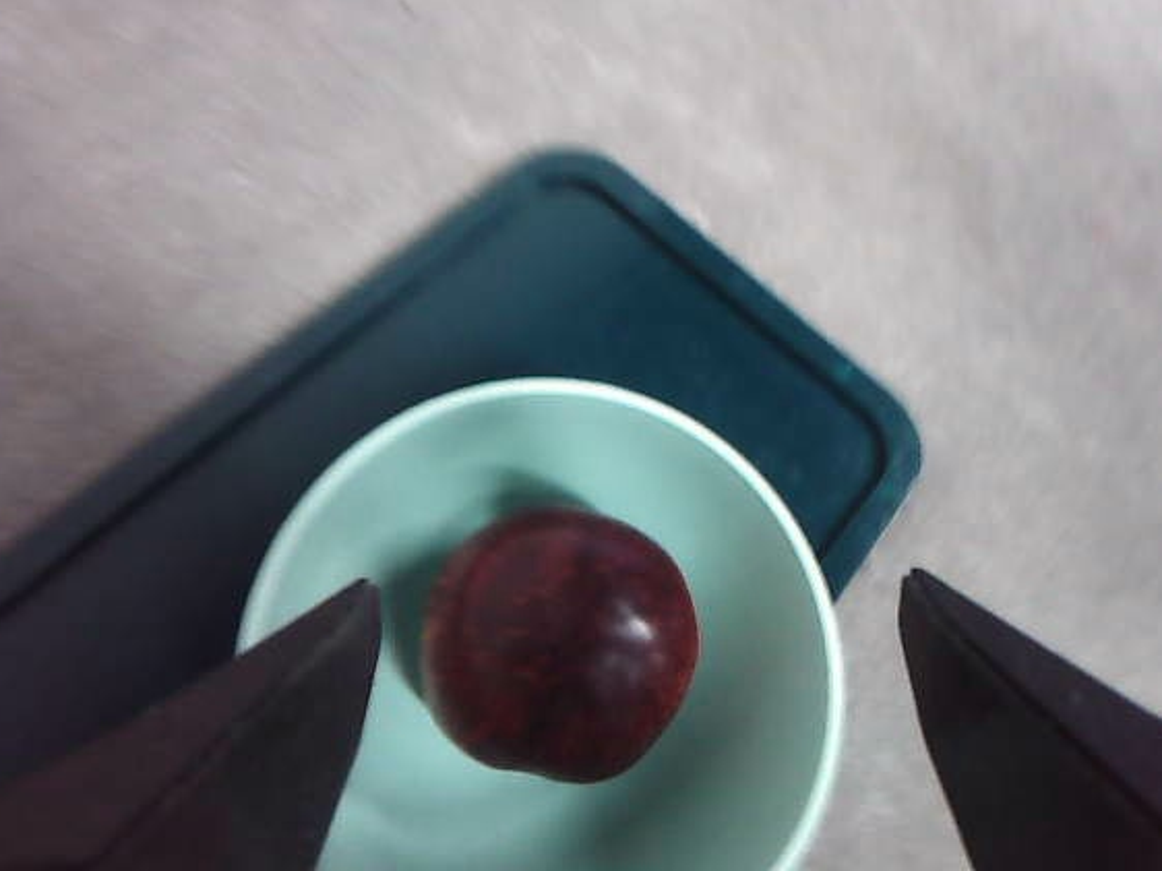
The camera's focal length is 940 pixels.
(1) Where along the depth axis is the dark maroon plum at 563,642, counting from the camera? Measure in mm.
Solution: roughly 192 mm
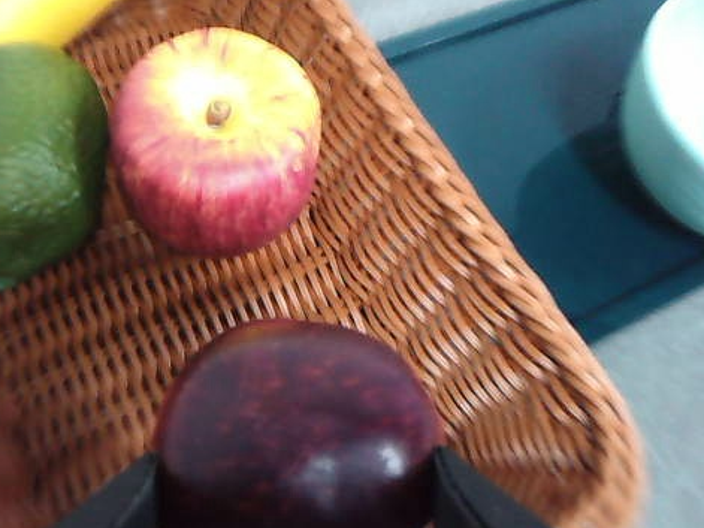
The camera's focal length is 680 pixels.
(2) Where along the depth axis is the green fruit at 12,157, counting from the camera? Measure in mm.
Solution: roughly 209 mm
